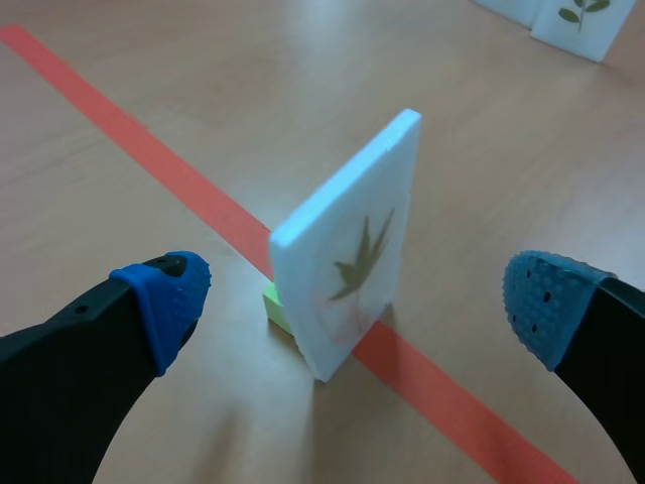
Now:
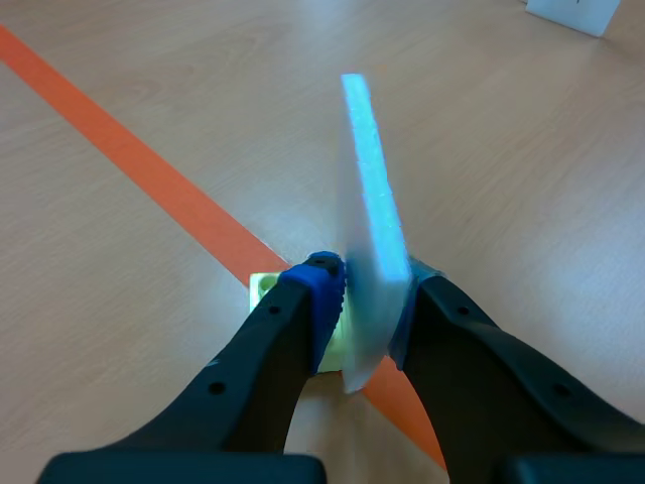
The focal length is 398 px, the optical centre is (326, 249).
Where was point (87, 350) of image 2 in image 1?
hidden
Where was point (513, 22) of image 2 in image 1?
[518, 47]
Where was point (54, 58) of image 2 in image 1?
[89, 74]
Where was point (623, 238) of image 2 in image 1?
[624, 249]
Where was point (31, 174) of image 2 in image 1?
[74, 183]
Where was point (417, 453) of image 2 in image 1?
[443, 441]
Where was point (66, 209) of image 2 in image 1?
[108, 215]
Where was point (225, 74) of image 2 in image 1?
[251, 91]
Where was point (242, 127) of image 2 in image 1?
[269, 141]
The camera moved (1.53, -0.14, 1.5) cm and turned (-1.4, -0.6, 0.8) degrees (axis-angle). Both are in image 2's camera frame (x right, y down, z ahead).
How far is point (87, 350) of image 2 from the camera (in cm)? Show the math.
In image 1: hidden, so can't triangulate
Depth ≈ 15.3 cm
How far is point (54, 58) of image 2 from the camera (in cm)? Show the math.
In image 1: (89, 74)
Lens distortion: small
Corrected for the turn = (89, 74) rotated by (1.4, 0.6, -0.8) degrees = (90, 67)
Parallax in x = 90 − 54 = 36 px
Pixels from centre = 90 − 326 = -236 px
Depth = (focal length × move right − pixels from centre × move ahead) ÷ parallax = (398 × 1.53 − (-236) × 1.5) ÷ 36 = (608.94 − (-354)) ÷ 36 = 962.94 ÷ 36 = 26.7 cm
